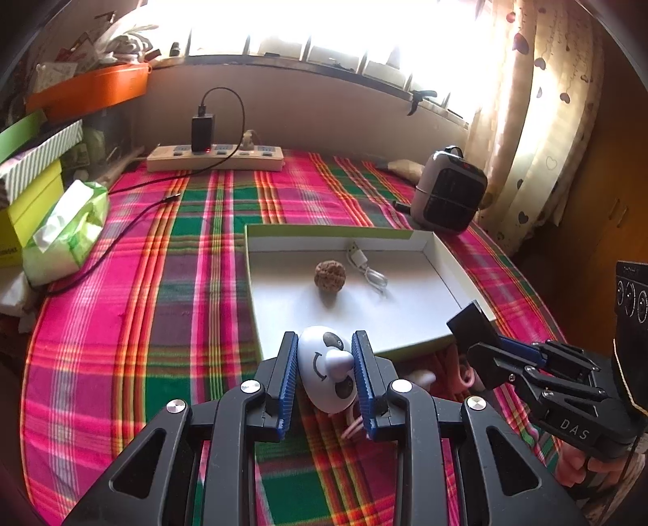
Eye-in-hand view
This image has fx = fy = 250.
Operator: is the brown wrinkled walnut over 4 centimetres wide
Reply YES or NO.
Robot: NO.
Operator: Pick the farther one: the brown wrinkled walnut or the power strip.
Robot: The power strip.
